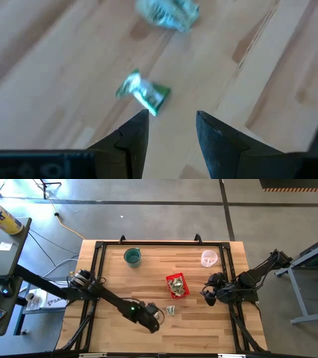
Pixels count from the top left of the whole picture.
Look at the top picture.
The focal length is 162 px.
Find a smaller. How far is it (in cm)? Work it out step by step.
Pixel: (144, 94)
Opposite edges: (124, 81), (162, 103)
Size in the image = √((162 - 124)² + (103 - 81)²) = 44 px
Actual size ≈ 4.4 cm
Distance = focal length · actual size / size in the image = 162 · 4.4 / 44 = 16.2 cm
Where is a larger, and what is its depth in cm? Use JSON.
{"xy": [166, 12], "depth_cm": 16.9}
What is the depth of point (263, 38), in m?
0.202
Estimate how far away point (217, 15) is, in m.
0.190
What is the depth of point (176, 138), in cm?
16.7
